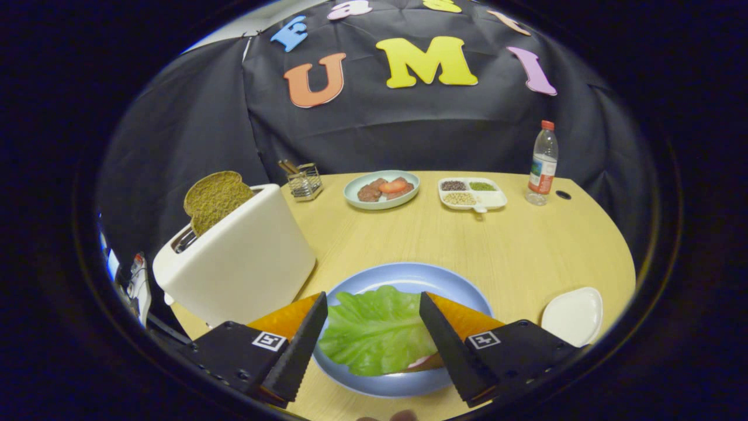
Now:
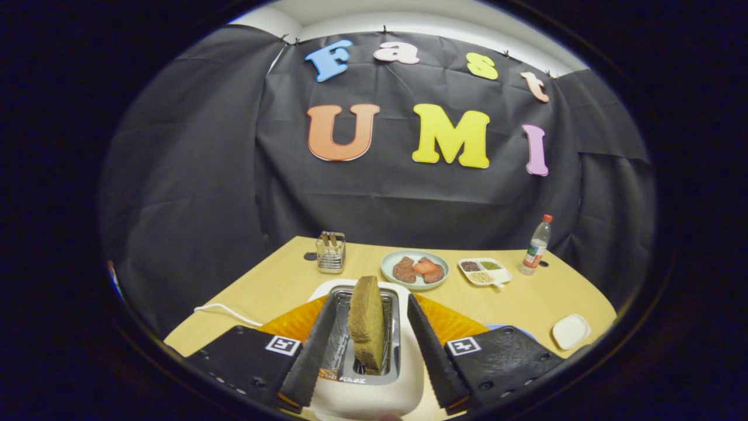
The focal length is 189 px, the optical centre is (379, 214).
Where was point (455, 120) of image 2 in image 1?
[423, 46]
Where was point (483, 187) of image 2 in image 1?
[476, 104]
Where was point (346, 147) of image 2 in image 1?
[323, 92]
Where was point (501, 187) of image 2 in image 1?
[498, 104]
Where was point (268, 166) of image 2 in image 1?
[265, 127]
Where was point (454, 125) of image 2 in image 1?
[424, 50]
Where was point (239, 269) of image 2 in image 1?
hidden
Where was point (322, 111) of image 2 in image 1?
[295, 71]
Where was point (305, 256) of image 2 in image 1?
[290, 191]
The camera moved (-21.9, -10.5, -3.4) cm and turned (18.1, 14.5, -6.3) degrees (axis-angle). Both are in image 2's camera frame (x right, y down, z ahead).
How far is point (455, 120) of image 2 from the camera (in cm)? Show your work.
In image 1: (423, 46)
Lens distortion: too large to triangulate
Estimated depth ≈ 69.2 cm
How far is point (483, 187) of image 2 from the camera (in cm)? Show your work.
In image 1: (476, 104)
Lens distortion: too large to triangulate
Estimated depth ≈ 74.4 cm
